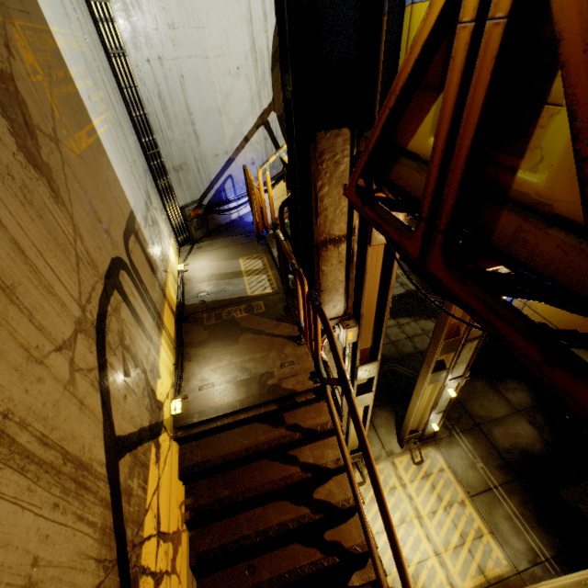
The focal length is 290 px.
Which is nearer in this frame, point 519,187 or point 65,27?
point 519,187

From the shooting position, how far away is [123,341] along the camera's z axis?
2.79 m

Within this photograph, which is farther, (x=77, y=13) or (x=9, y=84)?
(x=77, y=13)

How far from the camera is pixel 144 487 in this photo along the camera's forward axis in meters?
2.52

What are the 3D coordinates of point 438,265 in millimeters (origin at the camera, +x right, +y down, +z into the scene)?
(822, -164, 1670)

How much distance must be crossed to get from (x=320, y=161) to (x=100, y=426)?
2952 mm

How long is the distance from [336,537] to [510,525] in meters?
6.78

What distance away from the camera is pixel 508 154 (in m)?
1.29

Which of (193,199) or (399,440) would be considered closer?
(193,199)

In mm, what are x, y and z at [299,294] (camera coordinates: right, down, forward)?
(64, 6, 3721)

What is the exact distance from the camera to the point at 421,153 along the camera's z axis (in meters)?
1.83

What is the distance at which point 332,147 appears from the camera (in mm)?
2920

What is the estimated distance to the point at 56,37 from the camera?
2920 millimetres

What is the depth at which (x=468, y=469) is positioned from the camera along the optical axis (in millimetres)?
8141

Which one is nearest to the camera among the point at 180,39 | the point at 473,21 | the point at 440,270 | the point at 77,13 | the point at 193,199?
the point at 473,21

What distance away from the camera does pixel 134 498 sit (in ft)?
7.61

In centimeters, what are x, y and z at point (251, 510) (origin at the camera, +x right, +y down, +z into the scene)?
(-49, 249, 339)

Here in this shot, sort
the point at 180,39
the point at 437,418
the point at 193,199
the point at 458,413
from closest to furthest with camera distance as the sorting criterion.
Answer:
1. the point at 180,39
2. the point at 193,199
3. the point at 437,418
4. the point at 458,413

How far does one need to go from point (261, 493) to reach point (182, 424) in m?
1.20

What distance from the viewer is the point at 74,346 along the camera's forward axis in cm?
203

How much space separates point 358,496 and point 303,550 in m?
0.86

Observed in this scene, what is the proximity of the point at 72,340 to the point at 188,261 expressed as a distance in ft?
14.5

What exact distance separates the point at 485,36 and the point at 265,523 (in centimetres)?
428
